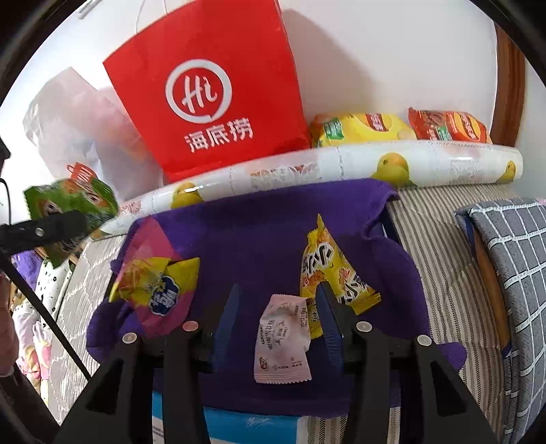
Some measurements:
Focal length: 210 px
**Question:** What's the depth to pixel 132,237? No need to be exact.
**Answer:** Pixel 132,237 sits about 25cm away.

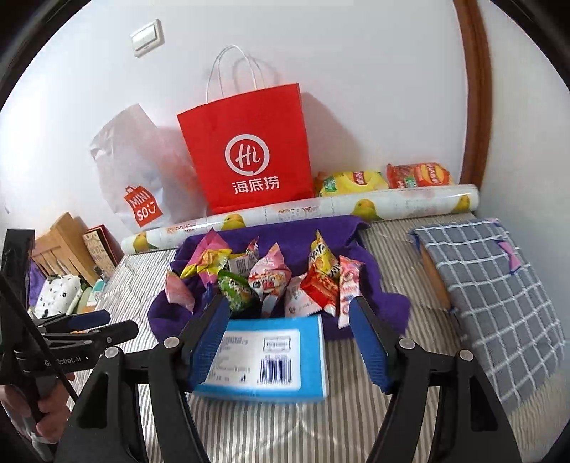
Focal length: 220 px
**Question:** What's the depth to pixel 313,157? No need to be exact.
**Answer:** Pixel 313,157 sits about 50cm away.

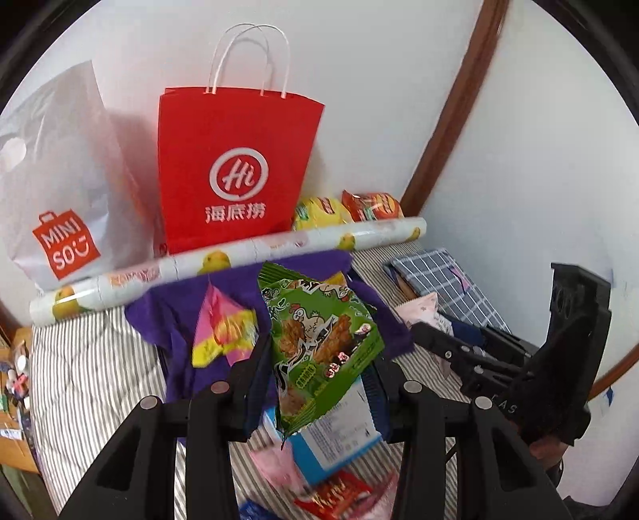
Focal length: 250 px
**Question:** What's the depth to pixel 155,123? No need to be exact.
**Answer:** Pixel 155,123 sits about 27cm away.

